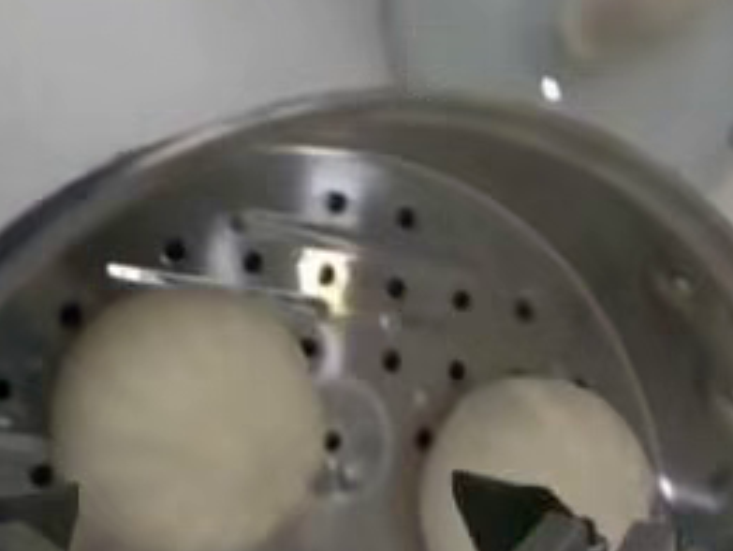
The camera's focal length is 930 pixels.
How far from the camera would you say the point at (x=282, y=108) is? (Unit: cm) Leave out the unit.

20.3

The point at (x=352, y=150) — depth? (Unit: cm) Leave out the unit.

29.0

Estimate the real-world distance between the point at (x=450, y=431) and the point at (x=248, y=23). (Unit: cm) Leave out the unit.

23.2

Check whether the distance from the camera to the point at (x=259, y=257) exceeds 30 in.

No.

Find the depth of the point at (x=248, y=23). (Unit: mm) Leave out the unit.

434

